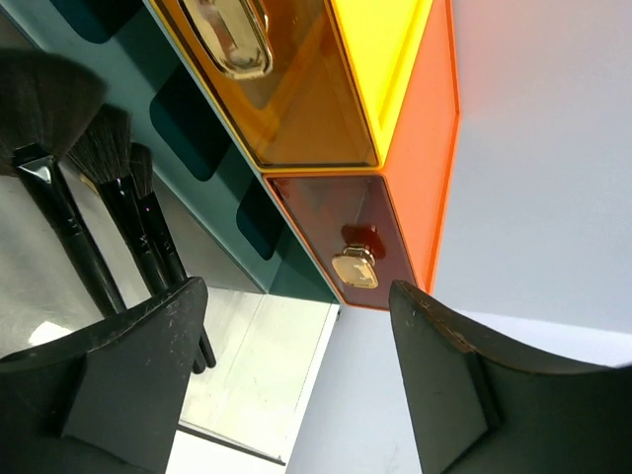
the drawer box near (415,138) less than 30 cm from the end effector fingertips -> Yes.
Q: lateral offset of the brushes near (125,212) from the end effector's fingertips. -> 9.8 cm to the left.
If the end effector travels 20 cm straight along where it's pointed, does it stop short of the brushes near (125,212)? -> No.
